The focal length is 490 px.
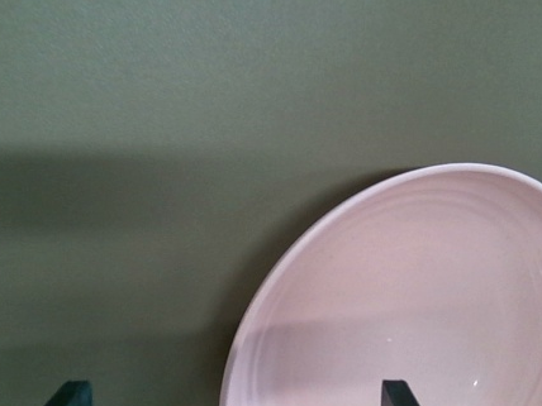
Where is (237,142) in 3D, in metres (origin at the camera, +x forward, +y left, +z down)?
(0.192, 0.013, -0.024)

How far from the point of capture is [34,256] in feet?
0.581

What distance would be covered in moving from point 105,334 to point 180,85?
3.96 inches

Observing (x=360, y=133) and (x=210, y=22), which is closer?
(x=210, y=22)

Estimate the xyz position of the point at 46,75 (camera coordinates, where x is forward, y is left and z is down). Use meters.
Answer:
(0.167, 0.077, -0.044)

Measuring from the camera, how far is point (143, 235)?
188mm

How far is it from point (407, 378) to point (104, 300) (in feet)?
0.494

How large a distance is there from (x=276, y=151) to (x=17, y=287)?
0.110 metres

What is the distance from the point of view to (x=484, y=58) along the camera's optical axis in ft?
0.717

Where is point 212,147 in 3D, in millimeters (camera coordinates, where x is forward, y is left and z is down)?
(189, 23, -21)

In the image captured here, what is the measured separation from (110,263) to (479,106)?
0.174 metres

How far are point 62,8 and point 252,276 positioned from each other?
12.2cm

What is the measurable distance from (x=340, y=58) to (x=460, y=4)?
6.1 centimetres

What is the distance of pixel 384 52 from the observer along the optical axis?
0.203 metres

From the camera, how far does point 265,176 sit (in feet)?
0.651

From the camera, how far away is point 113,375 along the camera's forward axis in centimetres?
19.6

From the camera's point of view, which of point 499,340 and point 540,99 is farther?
point 499,340

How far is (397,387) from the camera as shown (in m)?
0.141

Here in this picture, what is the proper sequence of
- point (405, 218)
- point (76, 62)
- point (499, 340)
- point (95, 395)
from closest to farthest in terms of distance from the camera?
point (76, 62) → point (95, 395) → point (405, 218) → point (499, 340)

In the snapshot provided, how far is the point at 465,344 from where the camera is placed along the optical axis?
0.249 metres

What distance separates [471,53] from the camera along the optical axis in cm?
21.6

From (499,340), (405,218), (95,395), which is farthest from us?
(499,340)

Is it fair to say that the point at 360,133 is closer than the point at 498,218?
Yes
